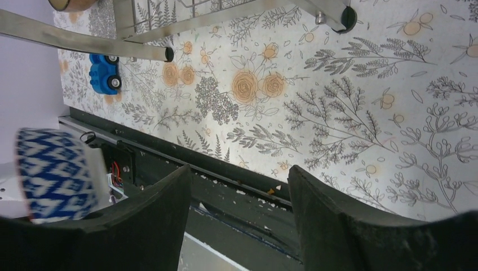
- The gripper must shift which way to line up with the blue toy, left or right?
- left
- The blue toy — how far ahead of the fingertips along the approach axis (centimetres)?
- about 29.7cm
